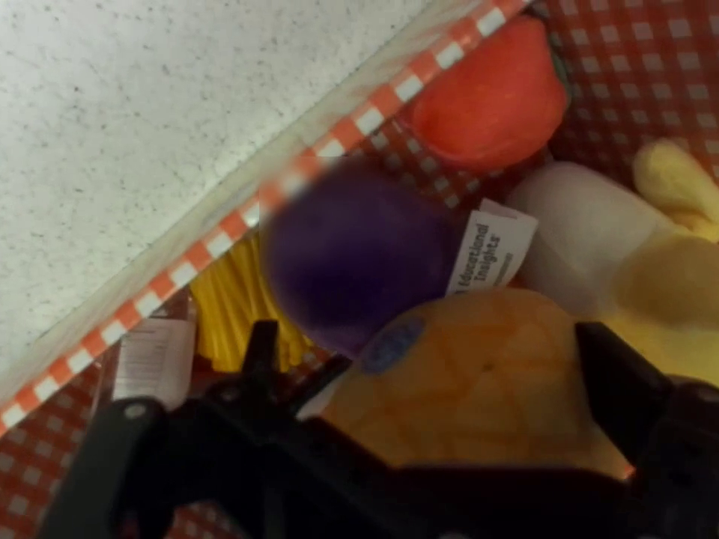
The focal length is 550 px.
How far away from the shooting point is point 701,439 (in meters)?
0.10

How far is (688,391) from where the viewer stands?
12.1 centimetres

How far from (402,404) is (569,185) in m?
0.12

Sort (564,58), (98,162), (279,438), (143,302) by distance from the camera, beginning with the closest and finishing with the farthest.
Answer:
(279,438), (143,302), (98,162), (564,58)

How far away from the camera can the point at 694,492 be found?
0.278 ft

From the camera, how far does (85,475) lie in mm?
88

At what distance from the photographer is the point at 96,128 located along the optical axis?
0.19m

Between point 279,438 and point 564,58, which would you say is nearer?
point 279,438

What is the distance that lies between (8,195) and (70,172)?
2.3 cm

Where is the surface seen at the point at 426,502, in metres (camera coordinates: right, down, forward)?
(0.009, 0.032, 0.077)

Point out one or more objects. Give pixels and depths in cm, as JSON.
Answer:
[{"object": "pineapple plushie", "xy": [478, 390], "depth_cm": 14.1}, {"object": "red toy", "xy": [493, 96], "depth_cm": 19.4}, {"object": "white printed tag", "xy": [491, 243], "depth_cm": 18.4}, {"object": "purple plushie", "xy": [358, 254], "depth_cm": 18.5}]

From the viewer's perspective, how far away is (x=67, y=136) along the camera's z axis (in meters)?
0.18

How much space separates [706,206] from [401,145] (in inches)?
4.42

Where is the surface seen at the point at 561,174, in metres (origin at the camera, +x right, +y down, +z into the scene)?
(0.079, -0.038, 0.225)

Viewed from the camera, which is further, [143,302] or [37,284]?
[37,284]

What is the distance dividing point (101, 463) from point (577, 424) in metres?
0.11

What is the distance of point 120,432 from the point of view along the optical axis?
3.88 inches

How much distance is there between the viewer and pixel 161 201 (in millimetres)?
203
